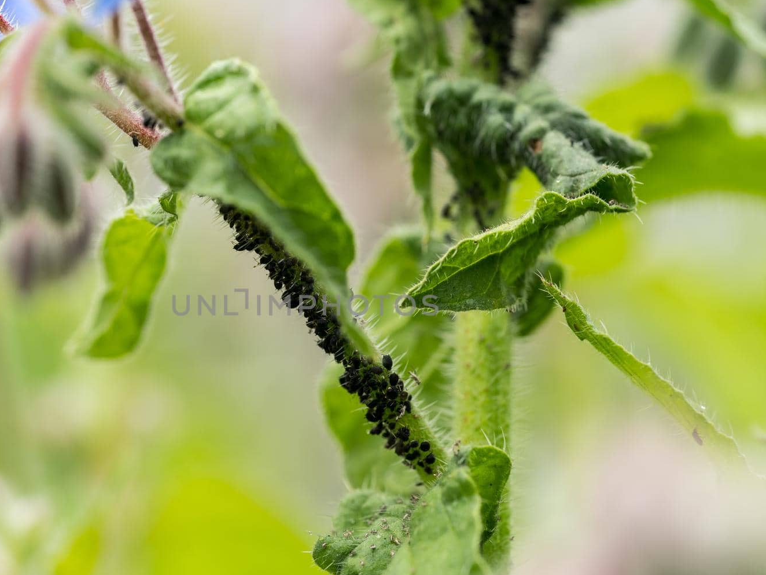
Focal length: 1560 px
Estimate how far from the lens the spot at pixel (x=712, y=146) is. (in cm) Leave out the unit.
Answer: 26
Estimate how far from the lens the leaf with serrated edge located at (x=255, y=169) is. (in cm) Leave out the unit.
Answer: 18
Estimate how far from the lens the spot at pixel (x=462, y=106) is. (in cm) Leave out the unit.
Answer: 22
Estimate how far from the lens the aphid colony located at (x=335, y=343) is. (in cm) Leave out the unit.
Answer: 20
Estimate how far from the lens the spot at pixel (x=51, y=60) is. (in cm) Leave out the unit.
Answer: 17
